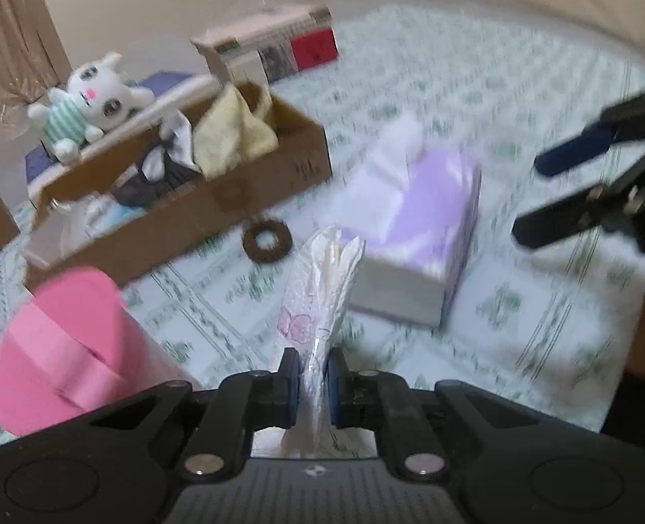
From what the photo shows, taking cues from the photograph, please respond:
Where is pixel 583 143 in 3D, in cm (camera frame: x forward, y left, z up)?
(15.6, -13.8, 6.2)

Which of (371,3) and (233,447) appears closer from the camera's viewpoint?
(233,447)

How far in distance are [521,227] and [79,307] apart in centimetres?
22.7

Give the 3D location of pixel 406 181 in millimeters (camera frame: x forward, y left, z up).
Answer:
(253, -58, 56)

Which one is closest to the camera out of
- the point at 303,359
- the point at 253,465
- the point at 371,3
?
the point at 253,465

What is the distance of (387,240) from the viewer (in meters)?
0.224

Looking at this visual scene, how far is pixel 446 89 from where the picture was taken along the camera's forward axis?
49.8cm

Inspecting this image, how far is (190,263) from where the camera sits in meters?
0.339

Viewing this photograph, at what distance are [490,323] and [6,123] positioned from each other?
2063 mm

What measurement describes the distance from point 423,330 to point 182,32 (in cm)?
145.4

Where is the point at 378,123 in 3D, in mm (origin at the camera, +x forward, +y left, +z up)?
(450, -71, 174)

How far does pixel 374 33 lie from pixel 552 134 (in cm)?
54.1

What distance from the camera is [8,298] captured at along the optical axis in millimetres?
354

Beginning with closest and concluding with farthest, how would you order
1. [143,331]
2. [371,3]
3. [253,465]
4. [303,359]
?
[253,465] → [303,359] → [143,331] → [371,3]

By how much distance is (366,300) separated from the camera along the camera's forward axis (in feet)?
0.836

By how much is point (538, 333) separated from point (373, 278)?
12.8 cm

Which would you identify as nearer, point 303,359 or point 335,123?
point 303,359

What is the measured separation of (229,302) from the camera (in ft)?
0.985

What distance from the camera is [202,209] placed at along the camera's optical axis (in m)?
0.332

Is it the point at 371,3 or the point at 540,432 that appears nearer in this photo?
the point at 540,432

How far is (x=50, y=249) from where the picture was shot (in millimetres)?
307

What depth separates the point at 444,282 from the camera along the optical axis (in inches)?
8.37

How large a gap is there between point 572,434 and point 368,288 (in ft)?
0.615
